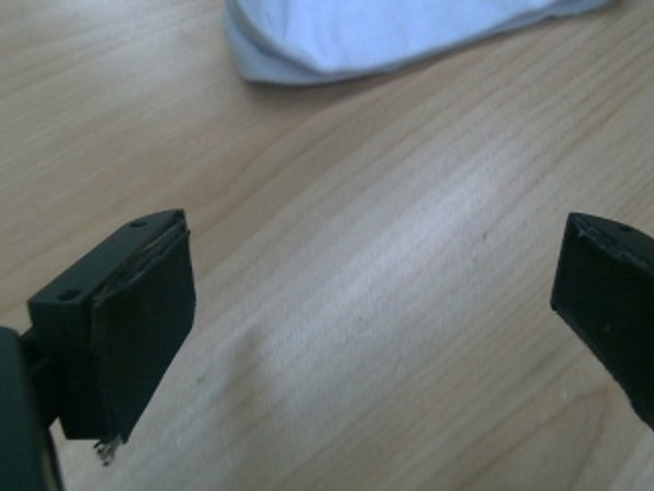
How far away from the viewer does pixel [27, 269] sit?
14.5 centimetres.
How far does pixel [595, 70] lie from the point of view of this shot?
17.4 centimetres.
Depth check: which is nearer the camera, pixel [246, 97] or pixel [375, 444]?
Pixel [375, 444].
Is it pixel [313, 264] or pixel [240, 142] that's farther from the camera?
Pixel [240, 142].
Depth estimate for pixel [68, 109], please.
17.4 centimetres.
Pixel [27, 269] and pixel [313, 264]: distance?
9.1 centimetres.
